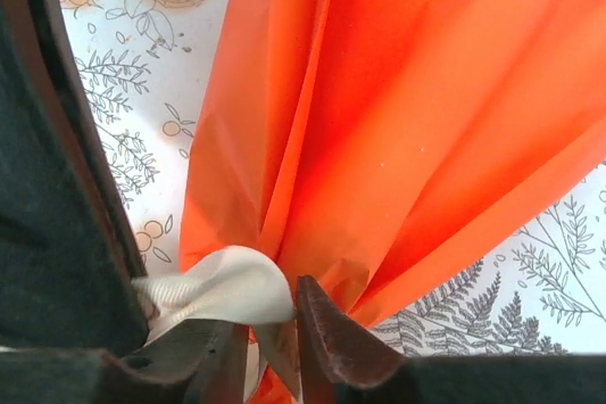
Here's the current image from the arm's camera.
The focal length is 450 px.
Input: What is the fingertip distance to the ribbon at (218, 286)?
Output: around 1.5 inches
